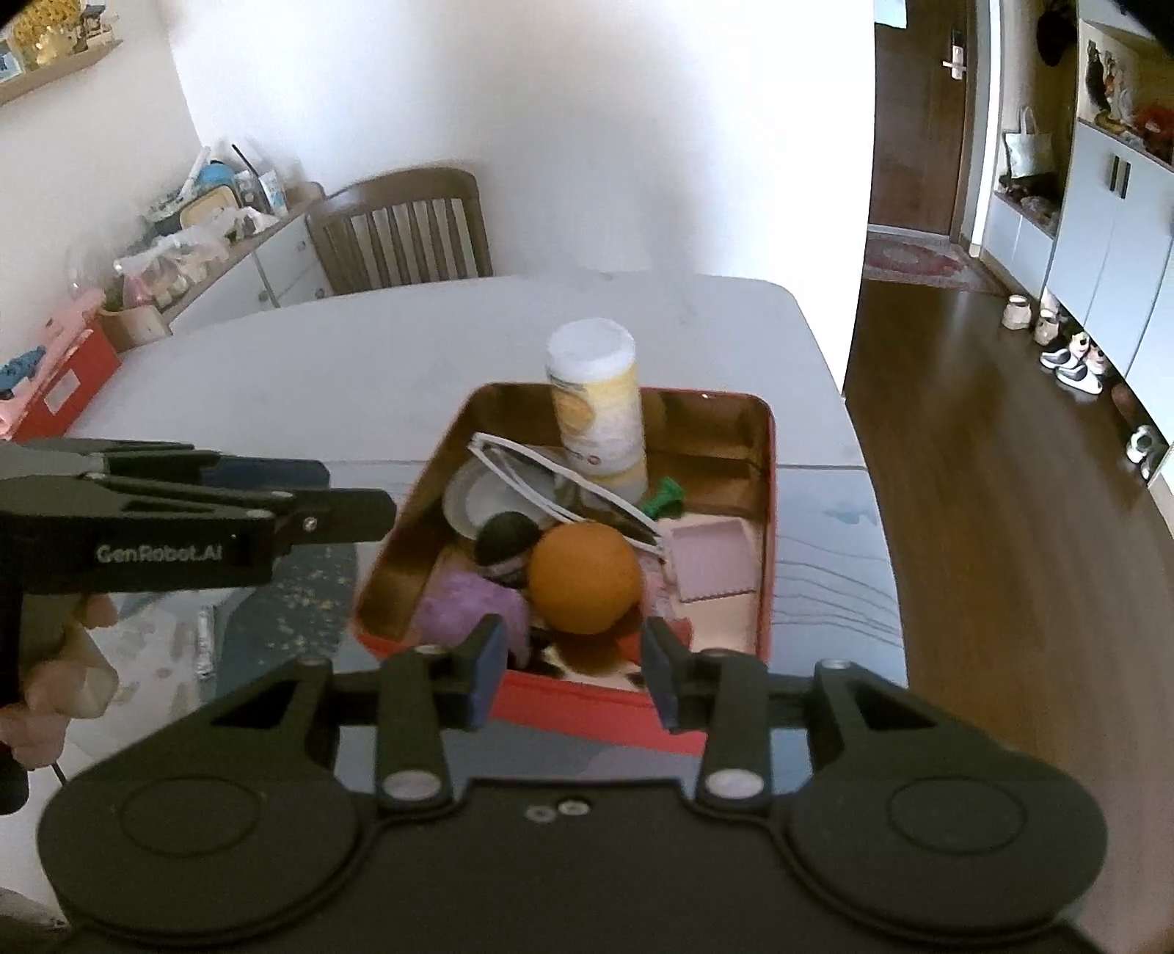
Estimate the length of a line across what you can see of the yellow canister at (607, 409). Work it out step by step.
True size ≈ 4.4 cm
Endpoints: (556, 415), (641, 406)
Size in the image = √((641 - 556)² + (415 - 406)²) = 85 px
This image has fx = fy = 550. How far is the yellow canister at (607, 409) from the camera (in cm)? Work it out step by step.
Distance from the camera = focal length · true size / size in the image = 550 · 4.4 / 85 = 28.5 cm
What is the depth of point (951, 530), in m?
1.14
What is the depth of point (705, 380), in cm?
41.2
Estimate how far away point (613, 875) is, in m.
0.04
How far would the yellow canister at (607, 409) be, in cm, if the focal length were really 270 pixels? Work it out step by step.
Distance from the camera = focal length · true size / size in the image = 270 · 4.4 / 85 = 14.0 cm
